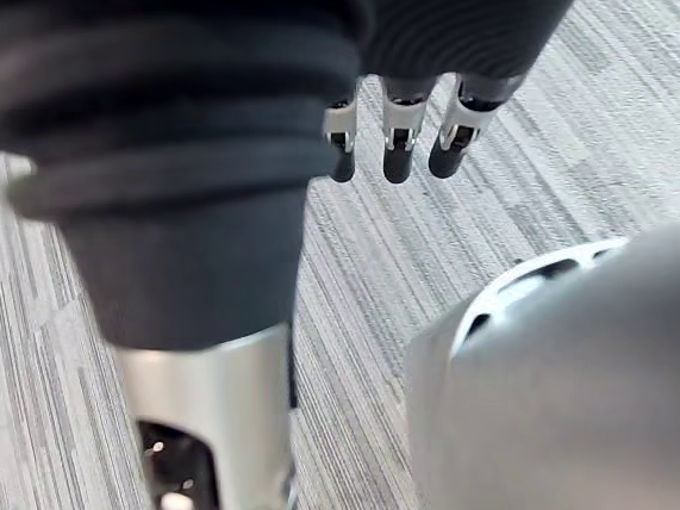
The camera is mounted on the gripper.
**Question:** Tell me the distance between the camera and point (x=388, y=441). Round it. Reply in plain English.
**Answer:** The camera depth at point (x=388, y=441) is 57 centimeters.

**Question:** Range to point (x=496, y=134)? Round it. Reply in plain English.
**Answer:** The range from the camera to point (x=496, y=134) is 58 centimeters.

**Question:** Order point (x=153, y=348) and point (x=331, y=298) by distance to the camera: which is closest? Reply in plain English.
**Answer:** Point (x=153, y=348) and point (x=331, y=298) differ in depth, and the closer of them is point (x=153, y=348).

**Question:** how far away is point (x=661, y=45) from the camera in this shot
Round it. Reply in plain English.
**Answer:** The image puts point (x=661, y=45) at a depth of 50 centimeters.

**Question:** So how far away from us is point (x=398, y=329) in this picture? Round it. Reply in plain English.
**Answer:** Point (x=398, y=329) lies at roughly 59 centimeters from the camera.

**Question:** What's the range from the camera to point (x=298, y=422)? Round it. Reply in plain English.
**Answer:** Point (x=298, y=422) has a depth from the camera of 65 centimeters.

